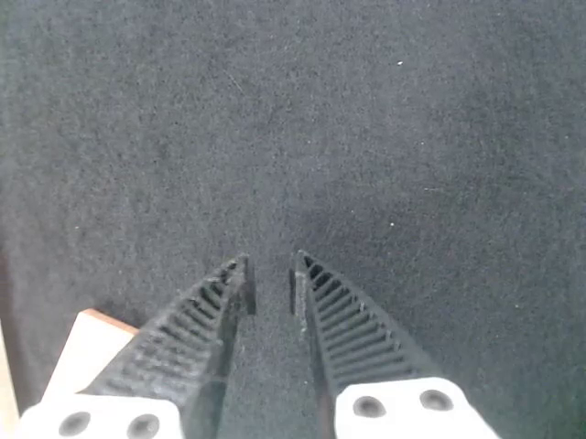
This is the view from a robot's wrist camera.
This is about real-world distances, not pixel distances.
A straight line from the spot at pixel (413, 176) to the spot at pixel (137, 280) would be 11.2 centimetres long.
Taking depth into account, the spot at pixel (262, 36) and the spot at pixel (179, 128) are 4.9 centimetres apart.
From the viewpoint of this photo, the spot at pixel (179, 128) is 16.0 centimetres away.
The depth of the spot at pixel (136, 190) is 15.9 centimetres.
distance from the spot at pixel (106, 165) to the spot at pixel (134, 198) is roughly 1.6 centimetres
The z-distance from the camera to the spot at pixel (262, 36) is 16.4 centimetres.
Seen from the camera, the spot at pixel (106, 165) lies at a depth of 15.9 centimetres.
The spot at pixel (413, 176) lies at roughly 16.1 centimetres from the camera.
